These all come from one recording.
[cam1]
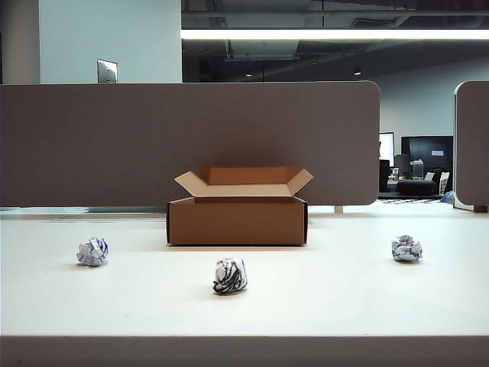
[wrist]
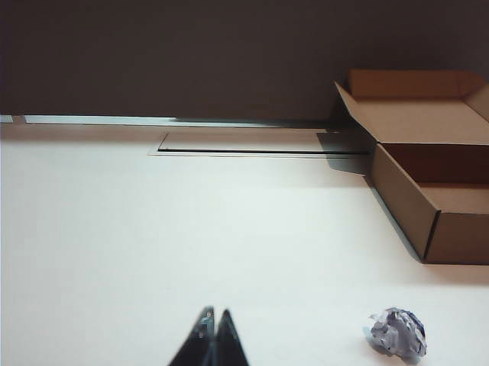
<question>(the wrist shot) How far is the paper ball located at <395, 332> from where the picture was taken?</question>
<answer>10.2 inches</answer>
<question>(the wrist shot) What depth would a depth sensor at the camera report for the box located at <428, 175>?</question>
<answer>20.1 inches</answer>
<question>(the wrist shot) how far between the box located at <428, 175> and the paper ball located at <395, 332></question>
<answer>12.5 inches</answer>
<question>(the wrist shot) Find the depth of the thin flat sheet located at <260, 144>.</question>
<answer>25.5 inches</answer>
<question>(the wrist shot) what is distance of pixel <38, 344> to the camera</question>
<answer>10.6 inches</answer>
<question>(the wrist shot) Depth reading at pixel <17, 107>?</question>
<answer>28.0 inches</answer>
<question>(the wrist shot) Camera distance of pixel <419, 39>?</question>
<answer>25.2 inches</answer>
